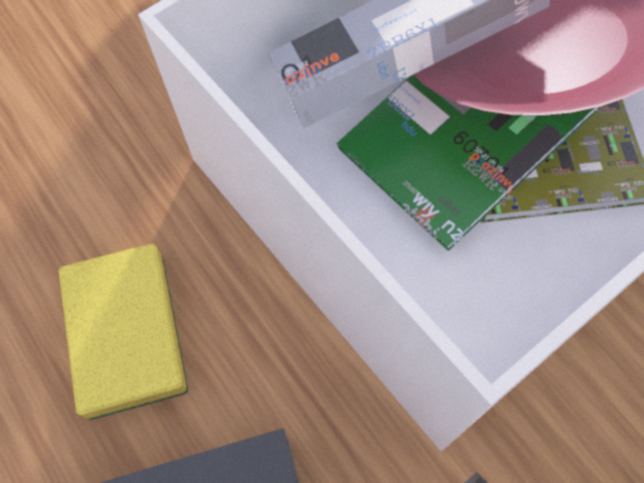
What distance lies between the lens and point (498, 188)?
51.3cm

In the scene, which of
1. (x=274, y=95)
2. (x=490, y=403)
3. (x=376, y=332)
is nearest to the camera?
(x=490, y=403)

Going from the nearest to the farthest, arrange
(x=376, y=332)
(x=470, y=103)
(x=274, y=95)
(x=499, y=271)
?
1. (x=376, y=332)
2. (x=470, y=103)
3. (x=499, y=271)
4. (x=274, y=95)

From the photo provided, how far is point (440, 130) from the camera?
1.764ft

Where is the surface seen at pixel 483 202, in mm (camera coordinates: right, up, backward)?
(121, 29, -512)

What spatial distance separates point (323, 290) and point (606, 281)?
0.218 metres

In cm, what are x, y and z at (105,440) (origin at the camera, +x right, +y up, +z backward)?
(-15.1, -13.9, -47.7)

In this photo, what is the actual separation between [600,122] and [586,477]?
0.905 ft

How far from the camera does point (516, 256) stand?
0.522 metres

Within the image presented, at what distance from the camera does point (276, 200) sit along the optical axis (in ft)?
1.359

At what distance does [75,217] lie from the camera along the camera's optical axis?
0.548 m

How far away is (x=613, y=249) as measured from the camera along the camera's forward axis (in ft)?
1.715

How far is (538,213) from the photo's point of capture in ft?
1.756

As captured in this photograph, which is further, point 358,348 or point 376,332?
point 358,348

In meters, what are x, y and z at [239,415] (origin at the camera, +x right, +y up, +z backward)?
(-0.058, -0.122, -0.482)

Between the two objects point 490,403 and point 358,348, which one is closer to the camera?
point 490,403

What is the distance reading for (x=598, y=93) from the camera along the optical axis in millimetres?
456

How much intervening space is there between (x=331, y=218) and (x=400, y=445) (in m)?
0.198

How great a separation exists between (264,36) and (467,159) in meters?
0.178

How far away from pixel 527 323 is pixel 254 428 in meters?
0.211

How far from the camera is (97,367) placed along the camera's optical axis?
1.551 feet

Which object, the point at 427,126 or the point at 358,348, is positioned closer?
the point at 358,348

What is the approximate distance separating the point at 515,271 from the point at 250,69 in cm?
25.2
